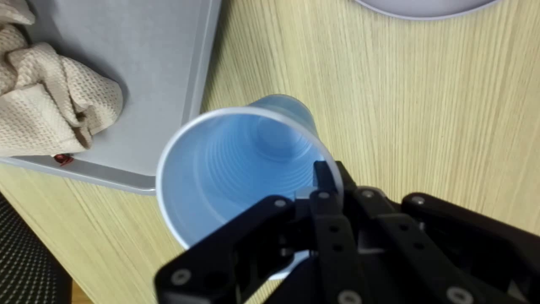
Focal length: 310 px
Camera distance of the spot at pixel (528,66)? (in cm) 32 centimeters, roughly.
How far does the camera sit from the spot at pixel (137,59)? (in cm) Approximately 32 centimeters.
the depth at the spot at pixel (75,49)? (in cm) About 31 centimeters from the camera.
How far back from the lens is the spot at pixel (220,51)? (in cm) 32 centimeters from the camera.
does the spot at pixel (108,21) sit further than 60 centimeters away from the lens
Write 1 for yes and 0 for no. 0
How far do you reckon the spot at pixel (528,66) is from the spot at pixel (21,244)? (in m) Approximately 0.98 meters.
